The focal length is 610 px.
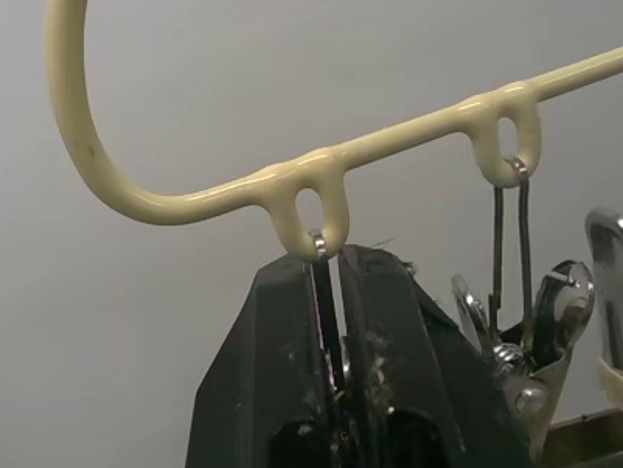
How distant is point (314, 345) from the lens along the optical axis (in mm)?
74

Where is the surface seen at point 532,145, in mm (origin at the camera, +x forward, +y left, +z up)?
(132, -47, 19)

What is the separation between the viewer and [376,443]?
66 millimetres

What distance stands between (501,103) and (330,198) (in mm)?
45

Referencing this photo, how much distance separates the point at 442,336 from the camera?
0.08m

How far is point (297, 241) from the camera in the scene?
0.10m

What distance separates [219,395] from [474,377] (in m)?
0.03

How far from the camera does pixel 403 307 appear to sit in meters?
0.08

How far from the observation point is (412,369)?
0.228ft

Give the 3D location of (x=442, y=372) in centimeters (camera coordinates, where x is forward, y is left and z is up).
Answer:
(7.0, -1.5, -1.6)

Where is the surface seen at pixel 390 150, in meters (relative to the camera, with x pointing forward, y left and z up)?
(0.116, -0.015, 0.016)

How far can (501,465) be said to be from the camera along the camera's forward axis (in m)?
0.06

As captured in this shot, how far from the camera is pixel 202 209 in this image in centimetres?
10.4

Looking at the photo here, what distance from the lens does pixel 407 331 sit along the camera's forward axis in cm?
7.5

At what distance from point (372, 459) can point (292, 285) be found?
2.9 cm
